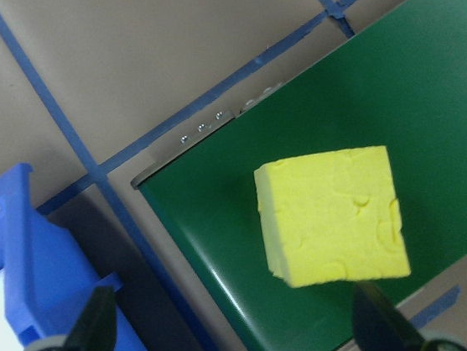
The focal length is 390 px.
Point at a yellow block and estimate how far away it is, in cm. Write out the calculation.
Pixel: (329, 210)
Endpoints: (319, 154), (340, 279)
Size in the image = √((340 - 319)² + (279 - 154)²) = 127 px
Real size ≈ 6.1 cm
Distance = focal length · real size / size in the image = 390 · 6.1 / 127 = 18.7 cm
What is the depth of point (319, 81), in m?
0.247
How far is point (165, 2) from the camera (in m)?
0.335
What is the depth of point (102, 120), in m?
0.325
